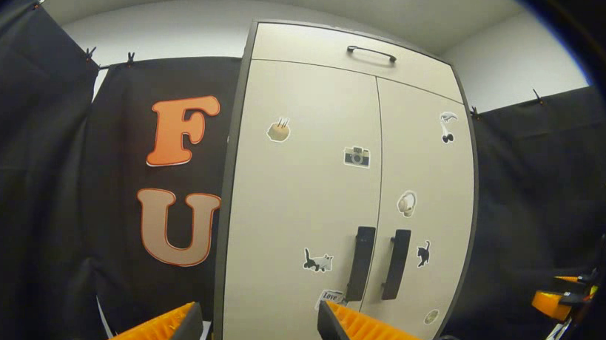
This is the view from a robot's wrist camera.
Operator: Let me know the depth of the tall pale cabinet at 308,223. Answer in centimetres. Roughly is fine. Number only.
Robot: 36
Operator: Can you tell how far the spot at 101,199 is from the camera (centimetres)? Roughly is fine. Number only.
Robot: 64
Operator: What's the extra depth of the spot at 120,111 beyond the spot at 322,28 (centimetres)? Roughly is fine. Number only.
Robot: 28
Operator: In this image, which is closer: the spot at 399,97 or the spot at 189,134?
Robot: spot at 399,97
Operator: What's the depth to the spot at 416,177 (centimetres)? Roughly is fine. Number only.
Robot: 41
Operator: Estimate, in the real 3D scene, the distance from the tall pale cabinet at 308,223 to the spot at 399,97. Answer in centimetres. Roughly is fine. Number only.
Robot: 35
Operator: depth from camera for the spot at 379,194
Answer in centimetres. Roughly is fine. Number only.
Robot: 39
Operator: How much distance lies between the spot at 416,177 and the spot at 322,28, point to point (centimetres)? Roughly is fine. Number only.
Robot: 44
